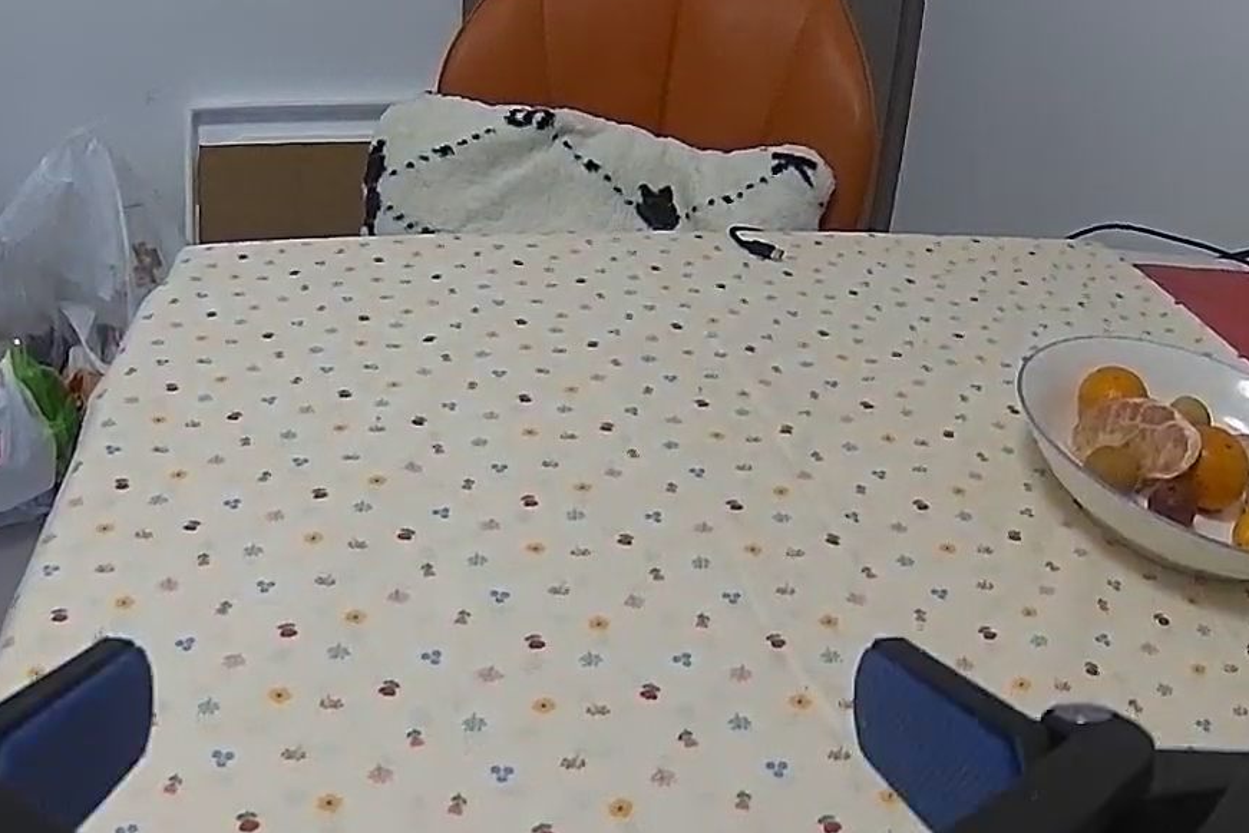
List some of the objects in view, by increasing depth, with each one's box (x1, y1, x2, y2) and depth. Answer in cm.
- orange fruit: [1077, 366, 1147, 414]; 48.8 cm
- black and white cushion: [364, 95, 835, 235]; 104.3 cm

